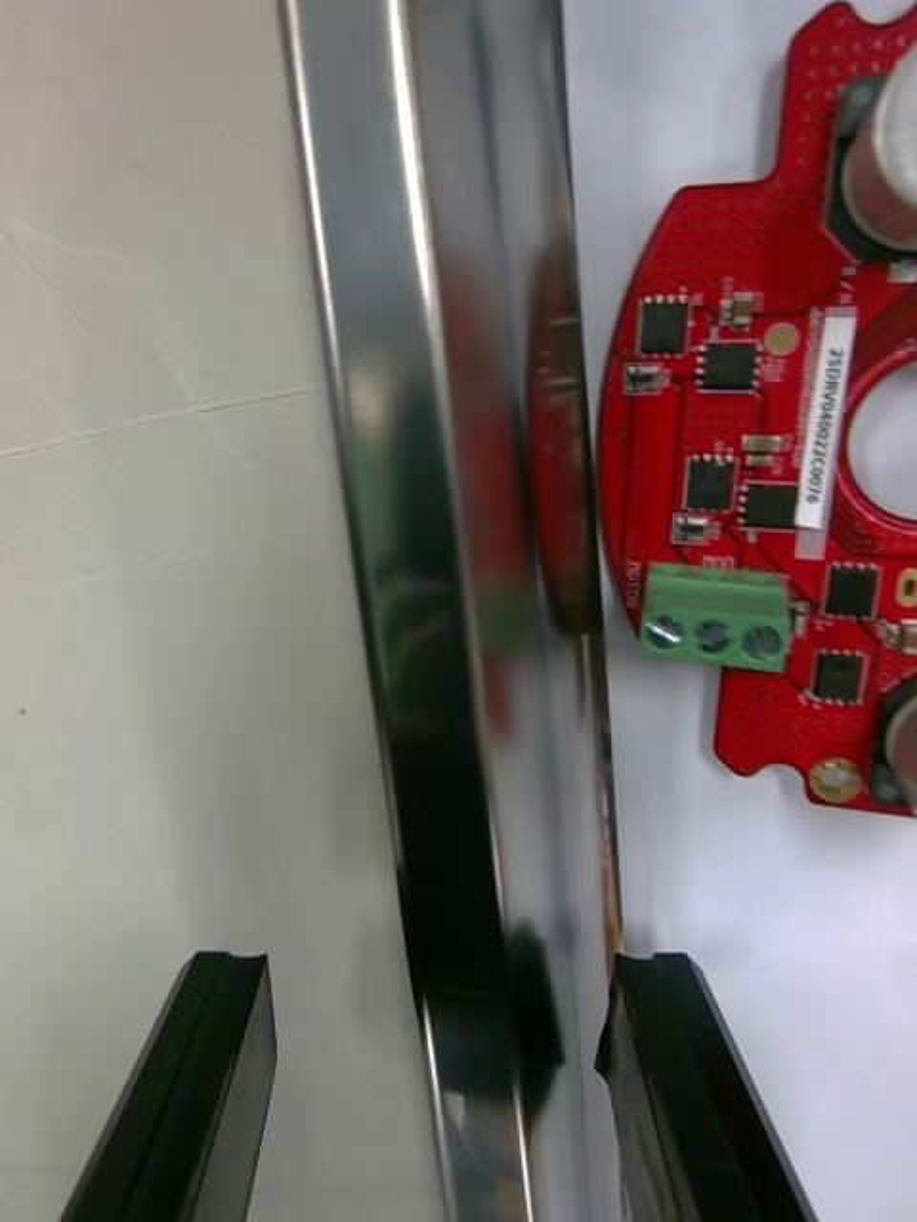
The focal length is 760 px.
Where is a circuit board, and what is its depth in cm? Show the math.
Pixel: (721, 354)
Opposite edges: (602, 409), (856, 409)
Size in pixels = 856 - 602 = 254 px
Physical size ≈ 2.8 cm
Depth = focal length · physical size / size in pixels = 760 · 2.8 / 254 = 8.4 cm
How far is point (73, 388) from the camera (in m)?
0.102
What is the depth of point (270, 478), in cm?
10.2
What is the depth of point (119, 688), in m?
0.113
